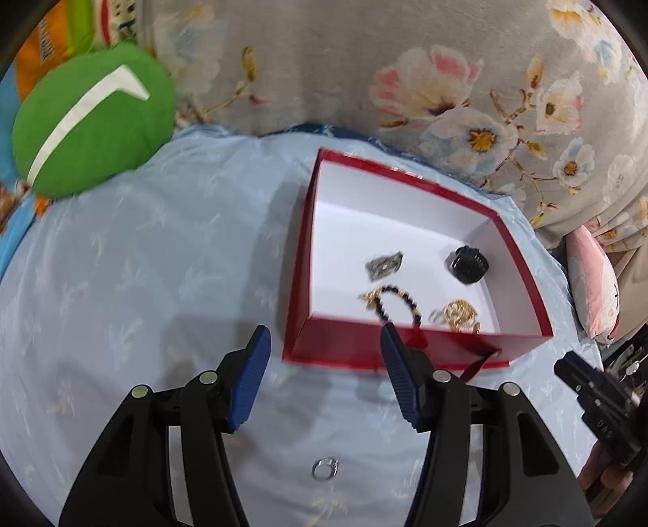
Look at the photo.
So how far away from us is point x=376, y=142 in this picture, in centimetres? approximately 43.7 centimetres
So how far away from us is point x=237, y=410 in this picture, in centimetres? approximately 6.6 centimetres
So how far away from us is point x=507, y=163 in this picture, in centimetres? approximately 43.5 centimetres
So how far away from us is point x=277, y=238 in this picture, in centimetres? approximately 30.9 centimetres
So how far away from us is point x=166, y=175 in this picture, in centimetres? approximately 32.2 centimetres
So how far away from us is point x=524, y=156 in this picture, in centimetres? approximately 39.7 centimetres
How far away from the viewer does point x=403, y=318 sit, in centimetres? approximately 28.0 centimetres
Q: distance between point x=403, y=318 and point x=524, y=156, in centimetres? approximately 50.1 centimetres
